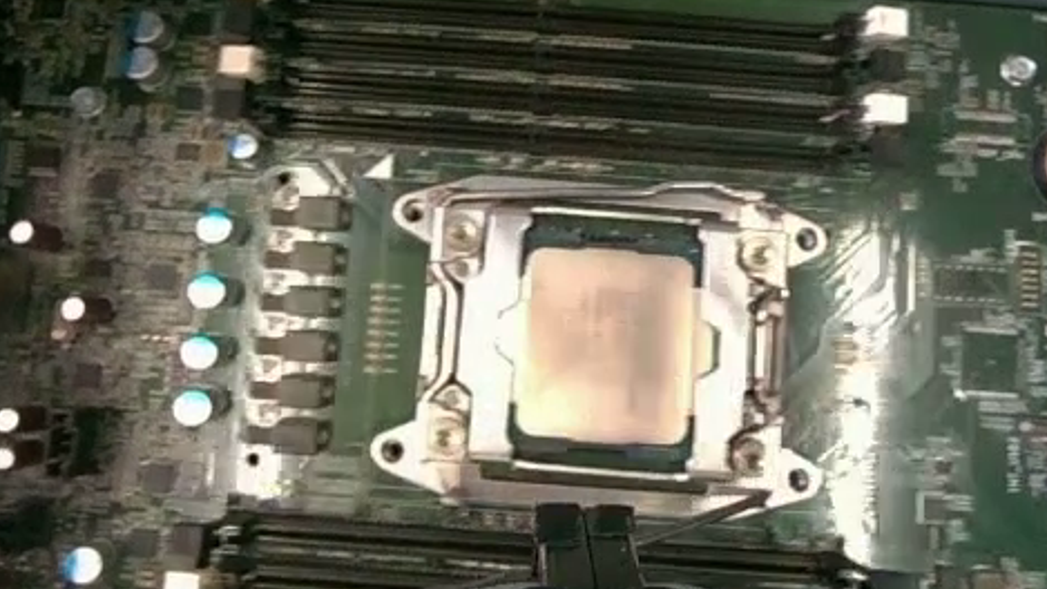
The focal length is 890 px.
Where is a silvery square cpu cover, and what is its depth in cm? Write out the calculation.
Position in the image: (447, 331)
Endpoints: (422, 342), (783, 354)
Size in the image = √((783 − 422)² + (354 − 342)²) = 361 px
Actual size ≈ 8.3 cm
Depth = focal length × actual size / size in the image = 890 × 8.3 / 361 = 20.5 cm
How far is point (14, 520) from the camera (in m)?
0.190
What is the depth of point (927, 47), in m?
0.219
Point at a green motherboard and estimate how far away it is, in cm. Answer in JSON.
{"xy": [978, 331], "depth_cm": 21.0}
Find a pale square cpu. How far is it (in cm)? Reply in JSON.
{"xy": [599, 353], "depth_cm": 20.0}
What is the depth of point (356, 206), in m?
0.212
